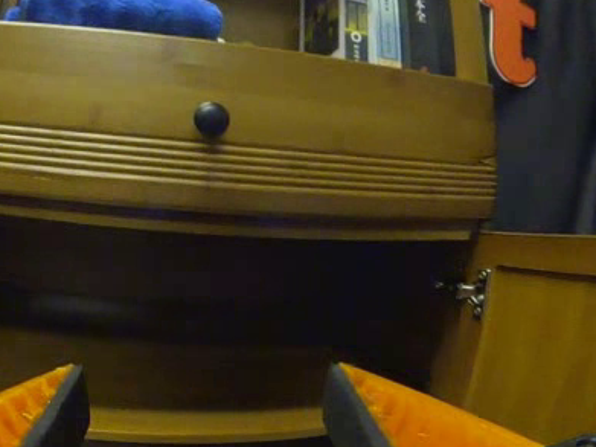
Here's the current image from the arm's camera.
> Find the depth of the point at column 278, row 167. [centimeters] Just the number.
29.8
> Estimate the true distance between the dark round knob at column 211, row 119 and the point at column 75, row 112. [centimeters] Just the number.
8.2
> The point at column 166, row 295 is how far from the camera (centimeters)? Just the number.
64.3
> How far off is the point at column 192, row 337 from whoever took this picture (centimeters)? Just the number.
59.3
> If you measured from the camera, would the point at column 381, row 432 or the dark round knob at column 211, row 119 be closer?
point at column 381, row 432
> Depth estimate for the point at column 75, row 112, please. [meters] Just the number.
0.257
